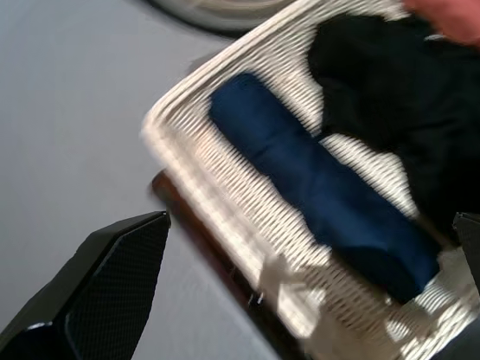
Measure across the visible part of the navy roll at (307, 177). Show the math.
True size ≈ 24.8 cm
Endpoints: (213, 91), (425, 285)
Apparent size = √((425 - 213)² + (285 - 91)²) = 287 px
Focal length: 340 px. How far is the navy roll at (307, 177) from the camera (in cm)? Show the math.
Distance = focal length · true size / apparent size = 340 · 24.8 / 287 = 29.4 cm
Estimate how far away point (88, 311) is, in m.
0.065
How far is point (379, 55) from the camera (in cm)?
28.9
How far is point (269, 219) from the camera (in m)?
0.332
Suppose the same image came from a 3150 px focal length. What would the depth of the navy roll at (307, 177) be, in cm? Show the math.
Distance = focal length · true size / apparent size = 3150 · 24.8 / 287 = 272.2 cm
